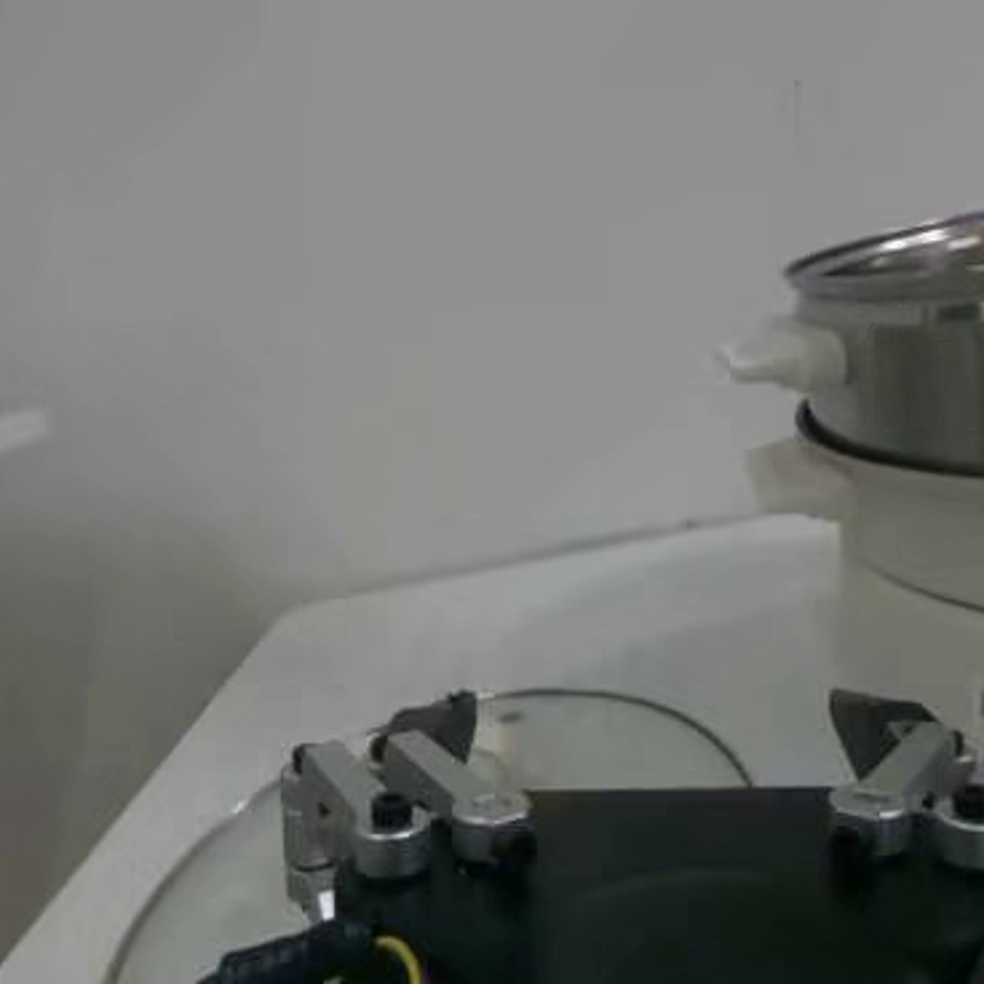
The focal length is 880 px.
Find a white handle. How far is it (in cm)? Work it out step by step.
Pixel: (800, 487)
Edges: (796, 512), (805, 444)
Span in pixels = sqrt((805 - 796)**2 + (512 - 444)**2) = 69 px
Physical span ~ 3.3 cm
Distance from the camera = focal length * physical span / span in pixels = 880 * 3.3 / 69 = 42.1 cm
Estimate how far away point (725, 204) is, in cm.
66.2
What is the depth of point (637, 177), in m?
0.656
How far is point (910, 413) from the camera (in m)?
0.332
